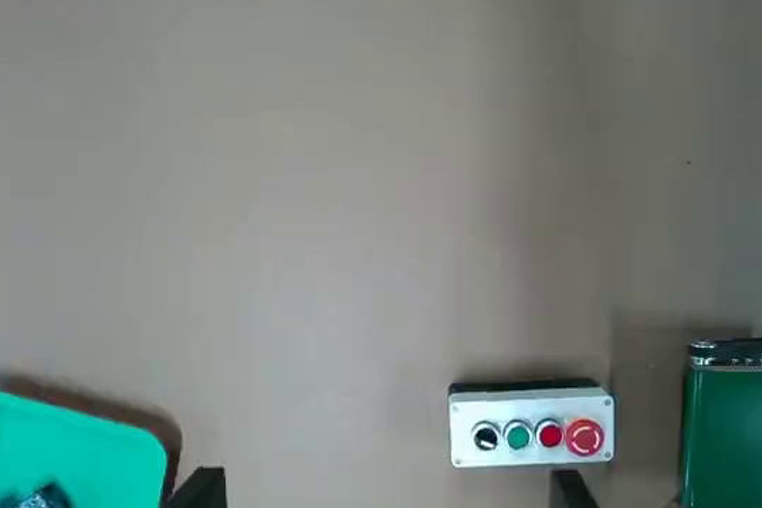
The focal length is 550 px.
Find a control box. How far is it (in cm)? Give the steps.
Location: (518, 423)
Opposite edges: (450, 426), (613, 420)
Size in pixels = √((613 − 450)² + (426 − 420)²) = 163 px
Physical size ≈ 16.9 cm
Distance = focal length × physical size ÷ size in pixels = 550 × 16.9 ÷ 163 = 57.0 cm
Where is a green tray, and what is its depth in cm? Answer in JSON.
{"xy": [26, 444], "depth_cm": 66.3}
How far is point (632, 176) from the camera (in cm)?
60.0
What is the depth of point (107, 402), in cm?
65.4
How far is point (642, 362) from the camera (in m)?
0.63
